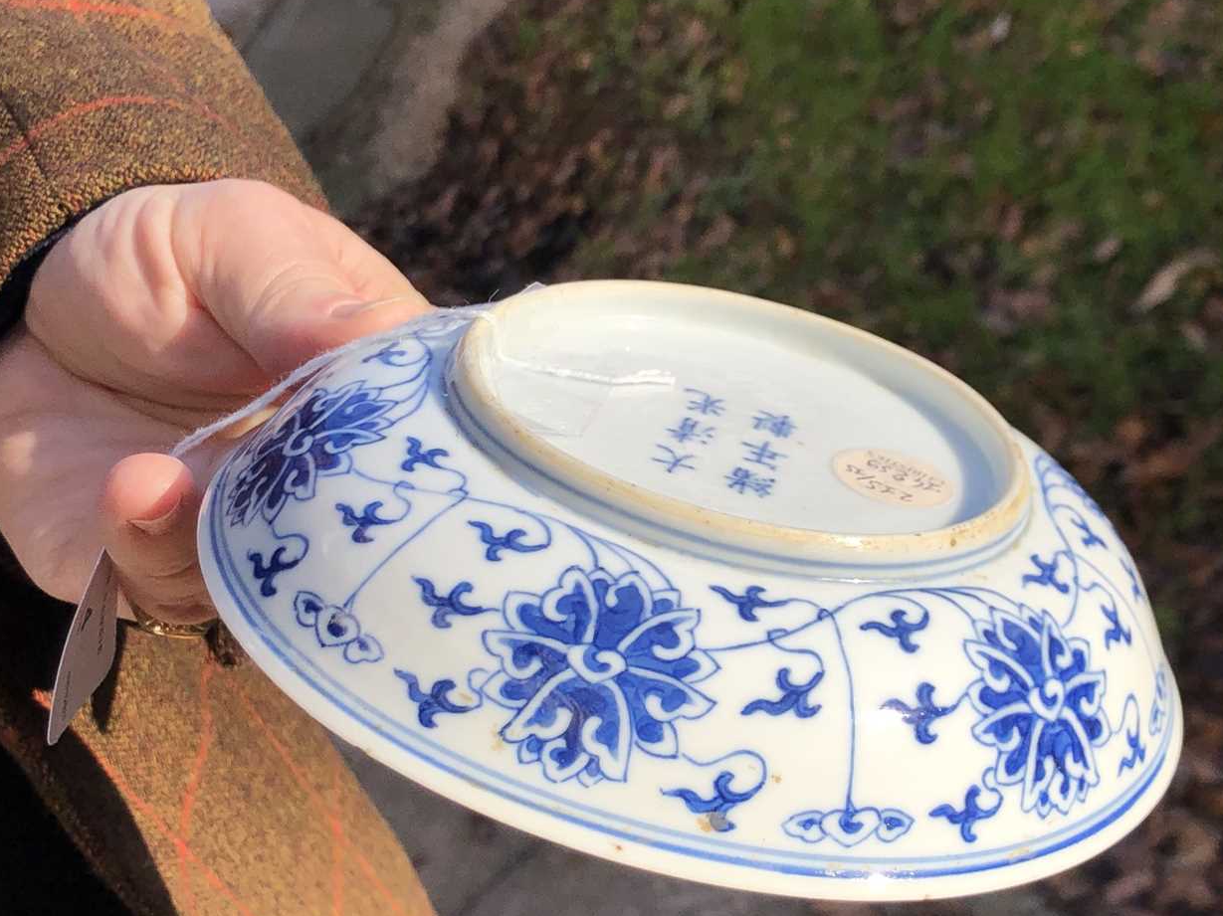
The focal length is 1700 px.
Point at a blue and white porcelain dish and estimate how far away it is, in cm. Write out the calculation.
Pixel: (701, 595)
Opposite edges: (223, 467), (1178, 721)
Apparent size = √((1178 - 223)² + (721 - 467)²) = 988 px
Actual size ≈ 16.6 cm
Depth = focal length × actual size / apparent size = 1700 × 16.6 / 988 = 28.6 cm
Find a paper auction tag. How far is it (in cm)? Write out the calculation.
Pixel: (86, 648)
Opposite edges: (53, 742), (110, 559)
Apparent size = √((110 - 53)² + (742 - 559)²) = 192 px
Actual size ≈ 3.9 cm
Depth = focal length × actual size / apparent size = 1700 × 3.9 / 192 = 34.5 cm
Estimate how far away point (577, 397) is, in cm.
31.7
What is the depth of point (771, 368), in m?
0.338
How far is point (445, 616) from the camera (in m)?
0.280
